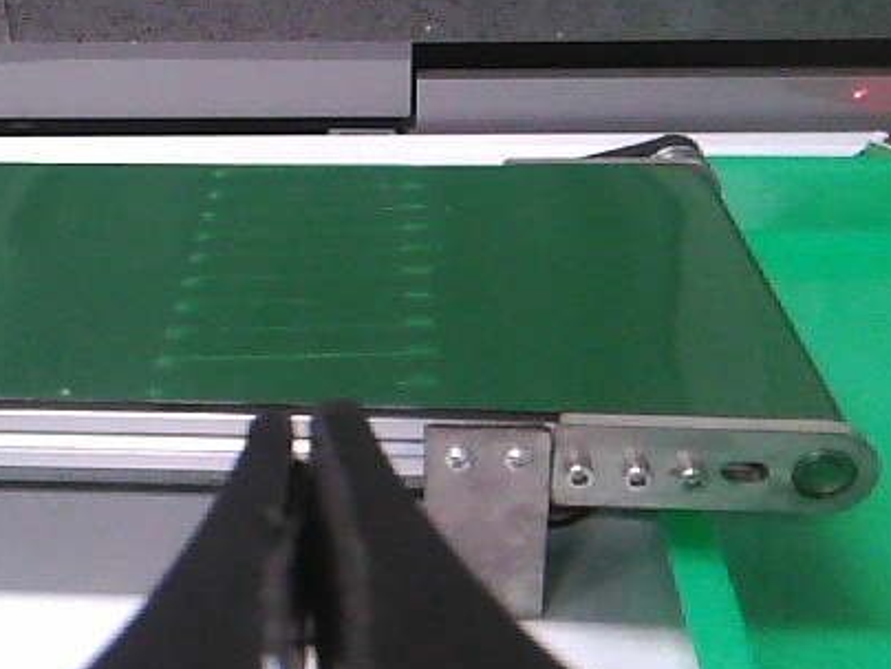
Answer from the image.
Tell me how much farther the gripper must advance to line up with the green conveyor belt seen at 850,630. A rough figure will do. About 6 in
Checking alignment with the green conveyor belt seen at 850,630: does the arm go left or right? Right
